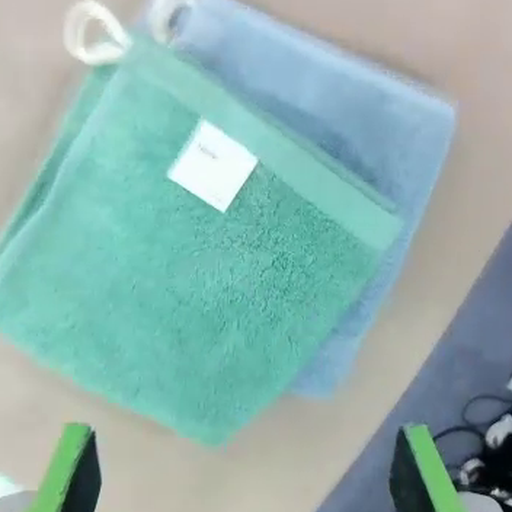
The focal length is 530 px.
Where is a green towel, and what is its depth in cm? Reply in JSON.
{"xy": [184, 310], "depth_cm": 26.0}
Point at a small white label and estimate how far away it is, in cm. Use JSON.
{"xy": [213, 166], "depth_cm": 24.6}
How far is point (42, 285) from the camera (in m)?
0.239
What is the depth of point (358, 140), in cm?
26.0
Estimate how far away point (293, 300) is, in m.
0.262
